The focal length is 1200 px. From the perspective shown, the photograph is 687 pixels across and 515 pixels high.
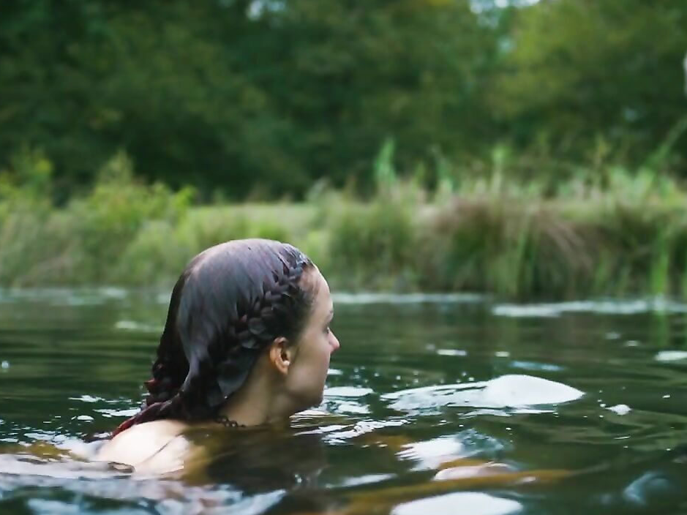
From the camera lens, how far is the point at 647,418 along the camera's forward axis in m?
3.80

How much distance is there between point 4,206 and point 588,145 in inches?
660

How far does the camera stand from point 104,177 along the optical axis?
15.3 metres

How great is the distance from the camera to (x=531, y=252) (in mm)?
10549

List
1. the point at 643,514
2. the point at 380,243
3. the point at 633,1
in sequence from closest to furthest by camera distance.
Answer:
the point at 643,514 < the point at 380,243 < the point at 633,1

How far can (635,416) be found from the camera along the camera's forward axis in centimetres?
385

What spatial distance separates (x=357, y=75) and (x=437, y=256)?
1020 inches

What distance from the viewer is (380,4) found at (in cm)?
3696

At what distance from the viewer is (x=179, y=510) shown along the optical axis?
2.49 metres

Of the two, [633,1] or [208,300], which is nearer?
[208,300]

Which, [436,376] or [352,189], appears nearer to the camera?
[436,376]

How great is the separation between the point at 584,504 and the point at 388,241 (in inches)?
347

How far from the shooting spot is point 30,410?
417 centimetres

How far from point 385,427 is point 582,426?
0.60 meters

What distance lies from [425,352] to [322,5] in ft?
100

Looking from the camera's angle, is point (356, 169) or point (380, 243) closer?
point (380, 243)

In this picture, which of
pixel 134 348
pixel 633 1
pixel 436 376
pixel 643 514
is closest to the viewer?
pixel 643 514

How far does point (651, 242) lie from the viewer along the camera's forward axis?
34.8 feet

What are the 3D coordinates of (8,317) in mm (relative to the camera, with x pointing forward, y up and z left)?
(8183, -404, 2271)

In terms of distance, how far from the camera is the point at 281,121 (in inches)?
1359

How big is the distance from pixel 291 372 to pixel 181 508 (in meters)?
0.92

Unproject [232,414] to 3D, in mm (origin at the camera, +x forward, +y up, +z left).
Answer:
(3372, -439, 311)

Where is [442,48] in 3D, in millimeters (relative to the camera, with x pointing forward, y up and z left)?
(37132, 6445, -3048)
